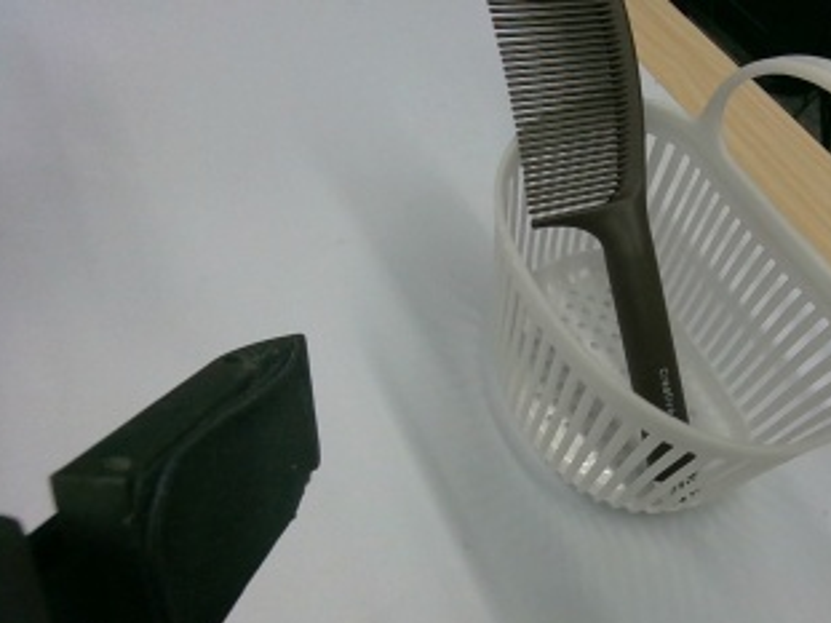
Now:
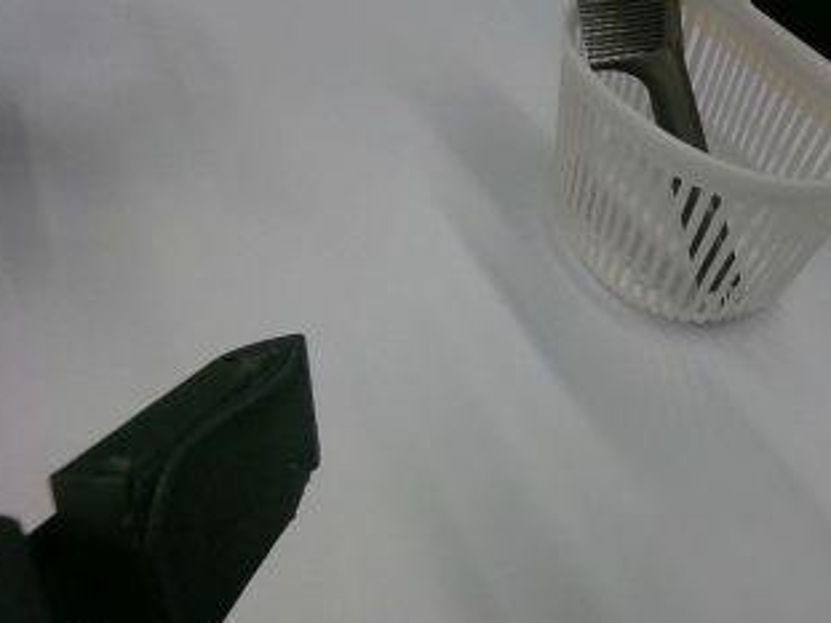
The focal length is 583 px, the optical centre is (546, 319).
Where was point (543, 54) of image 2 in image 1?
[498, 130]
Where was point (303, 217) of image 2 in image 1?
[191, 352]
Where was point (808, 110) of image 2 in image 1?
[789, 285]
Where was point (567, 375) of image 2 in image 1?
[491, 581]
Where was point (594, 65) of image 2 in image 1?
[538, 222]
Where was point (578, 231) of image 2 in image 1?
[514, 398]
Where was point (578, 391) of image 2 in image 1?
[502, 604]
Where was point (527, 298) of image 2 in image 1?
[452, 470]
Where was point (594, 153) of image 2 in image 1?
[528, 347]
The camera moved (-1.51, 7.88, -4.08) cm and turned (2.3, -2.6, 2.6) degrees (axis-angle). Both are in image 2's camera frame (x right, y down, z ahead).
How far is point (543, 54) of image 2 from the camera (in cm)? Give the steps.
Match in image 1: (498, 130)
Lens distortion: small
Corrected for the turn = (498, 130) rotated by (-2.3, 2.6, -2.6) degrees = (517, 158)
Shift in y = 158 - 54 = 104 px
Pixels from centre = 158 - 319 = -161 px
Depth = (focal length * move down - pixels from centre * move ahead) / shift = (583 * 7.88 - (-161) * (-4.08)) / 104 = (4594.04 - 656.88) / 104 = 3937.16 / 104 = 37.9 cm
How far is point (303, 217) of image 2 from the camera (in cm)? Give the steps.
Match in image 1: (191, 352)
Lens distortion: small
Corrected for the turn = (191, 352) rotated by (-2.3, 2.6, -2.6) degrees = (227, 390)
Shift in y = 390 - 217 = 173 px
Pixels from centre = 390 - 319 = 71 px
Depth = (focal length * move down - pixels from centre * move ahead) / shift = (583 * 7.88 - 71 * (-4.08)) / 173 = (4594.04 - (-289.68)) / 173 = 4883.72 / 173 = 28.2 cm
